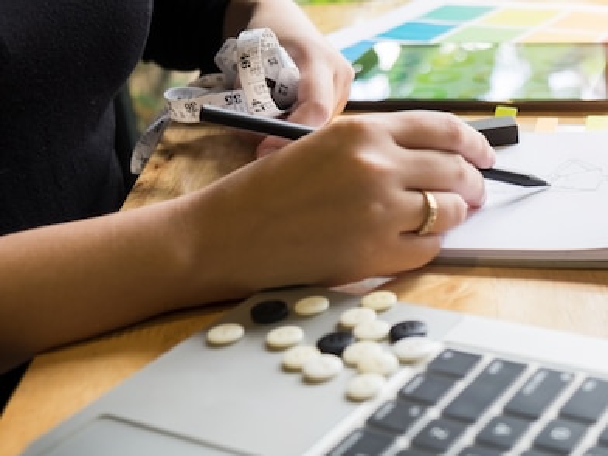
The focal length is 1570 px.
Is the spiral notebook at (590,200) less than 0.87 m from the camera?
Answer:
Yes
please estimate depth for the stylus pen at (304,129)
[m]
Answer:
Approx. 0.724 m
Compared with the spot at pixel (490,435), is the measuring tape farther from the camera?
Answer:
Yes
Tell me the distance from the viewpoint to the tablet computer. [m]
Answer:
Approx. 0.845 m
Along the viewing direction, how far away is the spot at pixel (121,340) in m?
Answer:
Approx. 0.640 m
